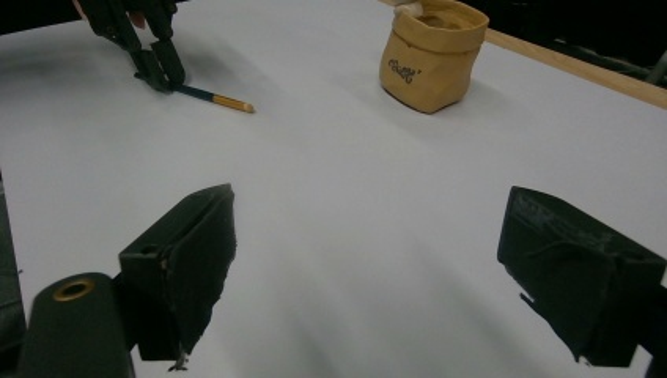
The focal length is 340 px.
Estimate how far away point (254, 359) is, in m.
0.17
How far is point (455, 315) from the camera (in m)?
0.18
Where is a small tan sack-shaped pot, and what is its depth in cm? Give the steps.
Pixel: (431, 51)
Edge pixels: (389, 39), (471, 67)
Size in pixels = √((471 − 389)² + (67 − 39)²) = 87 px
Physical size ≈ 7.5 cm
Distance from the camera = focal length × physical size / size in pixels = 340 × 7.5 / 87 = 29.3 cm
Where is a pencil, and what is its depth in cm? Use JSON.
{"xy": [197, 93], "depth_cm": 32.9}
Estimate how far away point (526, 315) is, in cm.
18.2
